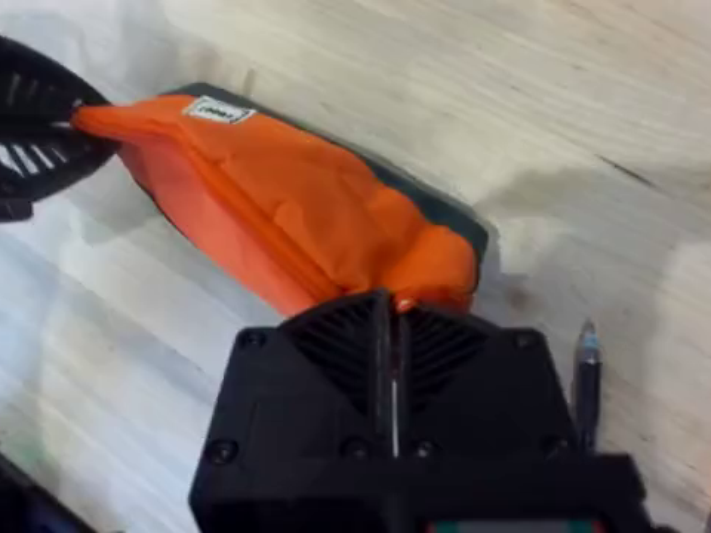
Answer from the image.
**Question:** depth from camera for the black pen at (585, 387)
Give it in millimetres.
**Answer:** It's roughly 273 millimetres from the lens.

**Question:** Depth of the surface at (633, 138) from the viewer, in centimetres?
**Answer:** About 26.4 centimetres from the camera.

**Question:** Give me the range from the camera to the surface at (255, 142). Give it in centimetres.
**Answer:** 24.5 centimetres from the camera.

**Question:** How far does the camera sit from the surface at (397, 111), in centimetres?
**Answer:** 30.2 centimetres from the camera.

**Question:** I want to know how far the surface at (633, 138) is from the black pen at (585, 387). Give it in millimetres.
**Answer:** Roughly 129 millimetres in a straight line.

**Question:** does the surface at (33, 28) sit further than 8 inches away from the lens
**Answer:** yep

